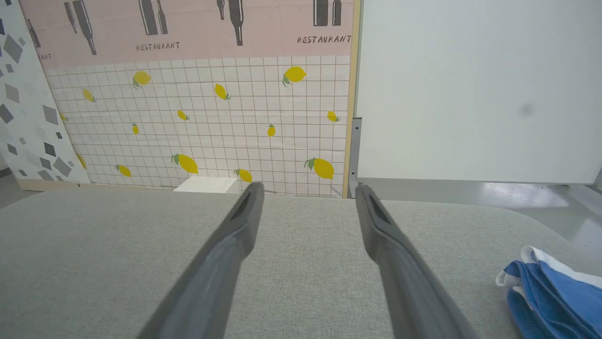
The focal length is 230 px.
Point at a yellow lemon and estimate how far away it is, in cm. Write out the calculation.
Pixel: (180, 159)
Endpoints: (174, 155), (197, 170)
Apparent size = √((197 - 174)² + (170 - 155)²) = 27 px
Actual size ≈ 12.0 cm
Depth = focal length × actual size / apparent size = 230 × 12.0 / 27 = 102.2 cm
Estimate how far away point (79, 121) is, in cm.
100.7
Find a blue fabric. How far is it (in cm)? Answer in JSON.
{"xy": [542, 319], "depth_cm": 18.0}
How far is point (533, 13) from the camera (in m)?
0.773
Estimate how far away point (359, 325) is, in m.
0.218
